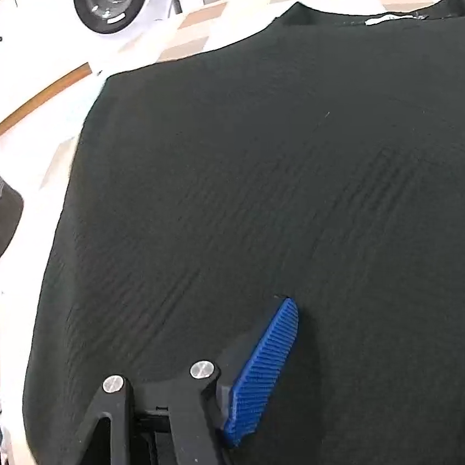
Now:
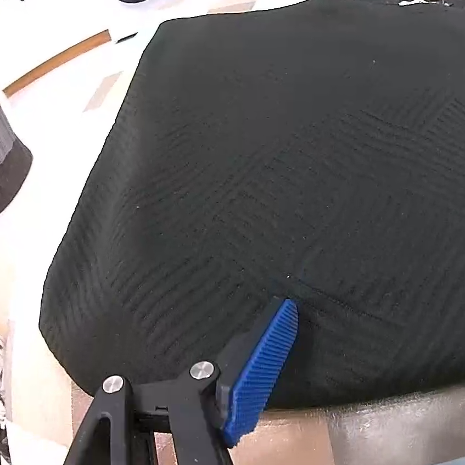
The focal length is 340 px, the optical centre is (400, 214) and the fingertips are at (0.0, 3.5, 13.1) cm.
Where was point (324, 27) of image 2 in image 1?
[279, 60]
